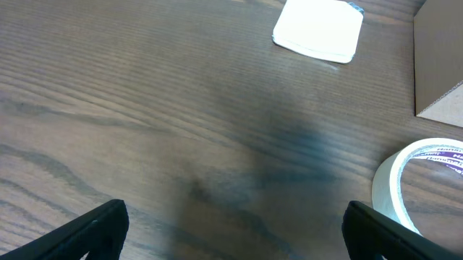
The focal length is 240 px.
Q: Distance from the end of the fingers to the white tape roll, please. In centimeters, please. Round it. Spell it out.
A: seventeen centimetres
